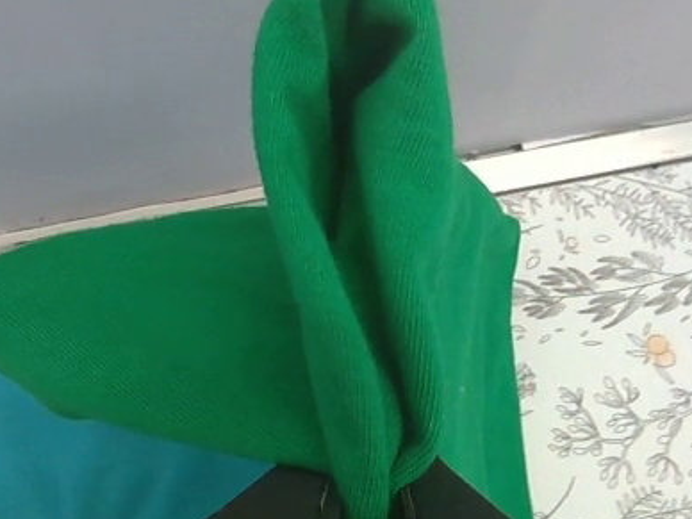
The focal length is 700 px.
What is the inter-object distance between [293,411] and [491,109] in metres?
0.264

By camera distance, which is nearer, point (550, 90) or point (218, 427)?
point (218, 427)

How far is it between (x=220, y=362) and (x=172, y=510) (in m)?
0.221

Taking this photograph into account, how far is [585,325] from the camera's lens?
34.7cm

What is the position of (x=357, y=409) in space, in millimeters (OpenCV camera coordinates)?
(2, 20, 92)

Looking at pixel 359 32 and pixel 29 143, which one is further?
pixel 29 143

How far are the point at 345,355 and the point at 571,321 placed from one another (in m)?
0.280

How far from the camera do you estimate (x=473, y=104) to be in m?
0.332

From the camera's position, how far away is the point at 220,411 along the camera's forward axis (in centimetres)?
11.3

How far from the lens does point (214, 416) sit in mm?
113

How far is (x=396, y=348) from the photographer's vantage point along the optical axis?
0.322 ft

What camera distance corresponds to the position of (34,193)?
13.23 inches

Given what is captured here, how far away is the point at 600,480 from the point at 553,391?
4.8cm

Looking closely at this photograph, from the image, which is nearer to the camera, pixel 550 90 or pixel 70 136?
pixel 70 136

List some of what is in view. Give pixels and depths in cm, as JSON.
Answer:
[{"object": "green t-shirt", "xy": [355, 291], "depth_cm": 10.1}]

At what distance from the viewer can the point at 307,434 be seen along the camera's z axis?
0.337ft

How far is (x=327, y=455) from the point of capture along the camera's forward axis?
98 millimetres

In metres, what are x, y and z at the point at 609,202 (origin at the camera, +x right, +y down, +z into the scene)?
(0.139, -0.030, 0.368)
